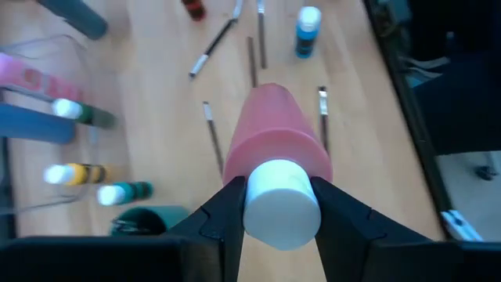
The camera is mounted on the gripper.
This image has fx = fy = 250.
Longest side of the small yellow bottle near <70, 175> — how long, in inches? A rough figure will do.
4 in
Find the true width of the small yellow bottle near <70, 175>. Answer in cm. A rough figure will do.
3 cm
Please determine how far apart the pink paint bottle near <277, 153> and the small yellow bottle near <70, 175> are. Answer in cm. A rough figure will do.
38 cm
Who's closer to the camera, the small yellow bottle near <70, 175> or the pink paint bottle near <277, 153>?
the pink paint bottle
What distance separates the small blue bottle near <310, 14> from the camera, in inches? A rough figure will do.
14 in
